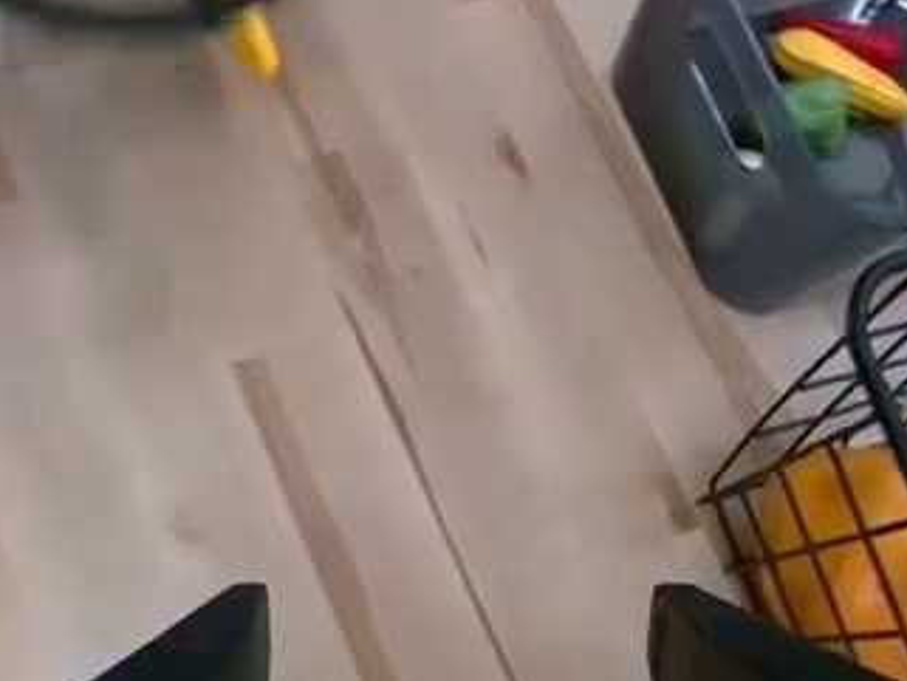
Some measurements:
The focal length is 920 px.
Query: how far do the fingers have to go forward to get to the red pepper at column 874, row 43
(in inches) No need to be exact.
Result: around 12 in
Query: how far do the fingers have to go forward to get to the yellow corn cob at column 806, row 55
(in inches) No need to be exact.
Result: around 12 in
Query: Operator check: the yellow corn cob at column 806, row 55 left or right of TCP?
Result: right
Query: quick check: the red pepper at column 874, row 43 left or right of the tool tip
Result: right
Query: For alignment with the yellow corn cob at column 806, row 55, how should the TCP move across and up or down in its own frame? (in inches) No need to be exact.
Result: right: 6 in, up: 3 in
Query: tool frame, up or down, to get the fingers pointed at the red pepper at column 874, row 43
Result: up
